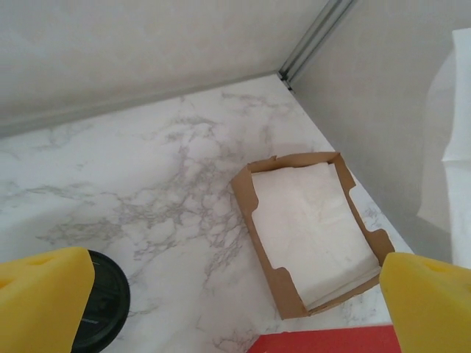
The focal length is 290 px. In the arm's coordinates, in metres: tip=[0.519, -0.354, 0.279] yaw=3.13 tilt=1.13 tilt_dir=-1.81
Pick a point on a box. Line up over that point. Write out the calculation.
Box: pixel (254, 221)
Going straight down, the gripper lands at: (126, 323)
Gap right in the image ~ 0.141 m
Gap up in the image ~ 0.135 m
Image right, in the arm's axes = (cos(yaw), sin(yaw)) = (cos(3.13), sin(3.13)) = (-1.000, 0.012)
Image up, in the arm's axes = (-sin(yaw), cos(yaw)) = (-0.012, -1.000)
Move = gap right * image right + gap up * image up = 0.141 * (-1.000, 0.012) + 0.135 * (-0.012, -1.000) = (-0.143, -0.133) m
Target = tip + move = (0.519, -0.354) + (-0.143, -0.133) = (0.376, -0.487) m
Length of the move = sqrt((-0.143)**2 + (-0.133)**2) = 0.195 m
Lined up already (within 0.02 m)? 0.195 >= 0.02, so no
